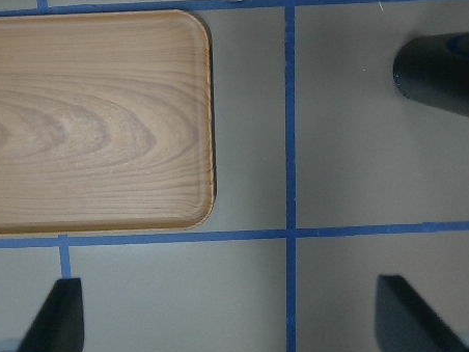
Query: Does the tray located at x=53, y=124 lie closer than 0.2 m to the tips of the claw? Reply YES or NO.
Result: NO
